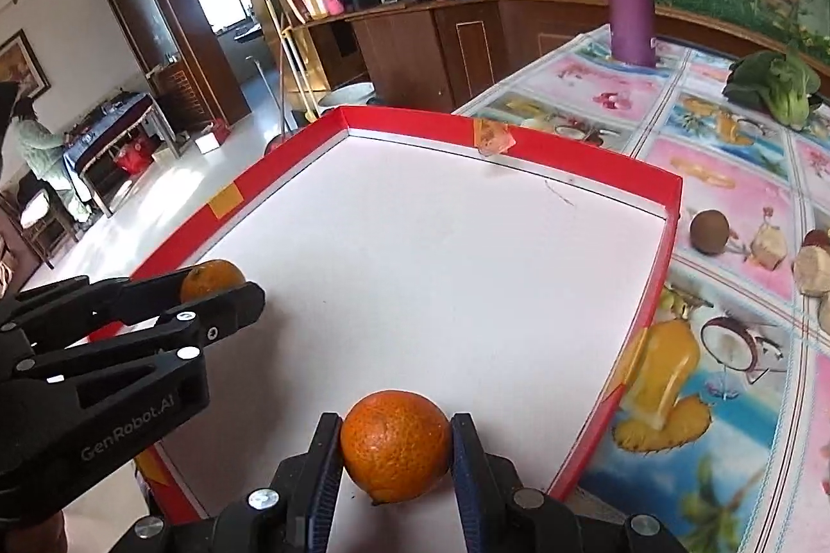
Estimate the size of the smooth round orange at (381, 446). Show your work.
Physical size ≈ 3.1 cm
Edge pixels: (341, 446), (450, 446)
Size in pixels = 450 - 341 = 109 px
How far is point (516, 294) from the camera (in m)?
0.167
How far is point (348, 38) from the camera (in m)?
1.681
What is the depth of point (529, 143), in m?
0.209
